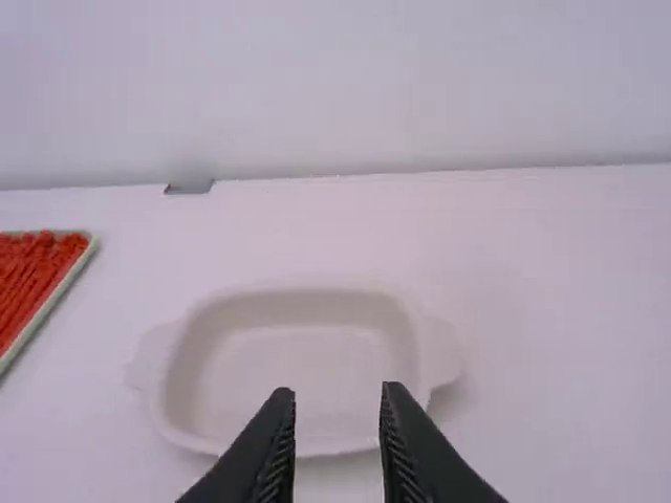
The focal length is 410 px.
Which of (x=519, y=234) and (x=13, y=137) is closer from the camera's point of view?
(x=519, y=234)

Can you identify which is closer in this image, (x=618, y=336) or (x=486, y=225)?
(x=618, y=336)

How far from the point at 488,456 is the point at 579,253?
25.1 cm

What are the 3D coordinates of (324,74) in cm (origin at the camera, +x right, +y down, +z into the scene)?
(-1.5, -22.3, 50.3)

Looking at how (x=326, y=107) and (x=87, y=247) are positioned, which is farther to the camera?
(x=326, y=107)

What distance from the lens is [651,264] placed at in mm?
405

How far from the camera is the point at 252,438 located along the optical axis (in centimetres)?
6.8

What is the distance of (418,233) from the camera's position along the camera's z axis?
46.4cm

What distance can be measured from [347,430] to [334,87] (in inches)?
15.79

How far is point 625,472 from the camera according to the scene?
0.867 feet

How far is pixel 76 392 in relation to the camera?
0.332 meters

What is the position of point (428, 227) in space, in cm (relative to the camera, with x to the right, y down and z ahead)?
(10.4, -3.2, 47.0)

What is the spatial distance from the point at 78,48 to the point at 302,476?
1.774 feet

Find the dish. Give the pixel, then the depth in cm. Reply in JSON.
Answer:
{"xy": [298, 302], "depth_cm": 36.0}

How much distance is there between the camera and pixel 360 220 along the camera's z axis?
488 millimetres

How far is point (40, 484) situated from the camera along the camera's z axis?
28.0cm

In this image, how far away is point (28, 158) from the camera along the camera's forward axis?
0.587 metres

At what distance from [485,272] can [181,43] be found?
43.6cm
